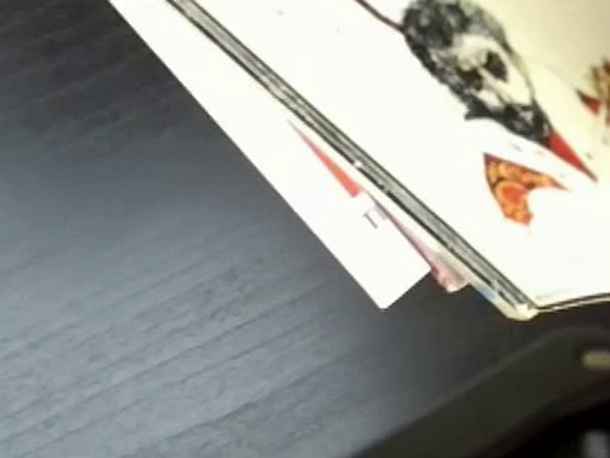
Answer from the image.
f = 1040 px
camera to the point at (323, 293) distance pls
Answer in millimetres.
292
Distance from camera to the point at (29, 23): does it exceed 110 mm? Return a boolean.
True
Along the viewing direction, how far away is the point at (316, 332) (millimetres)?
294
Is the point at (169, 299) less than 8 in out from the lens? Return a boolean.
False
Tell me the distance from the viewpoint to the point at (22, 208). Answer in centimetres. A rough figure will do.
27
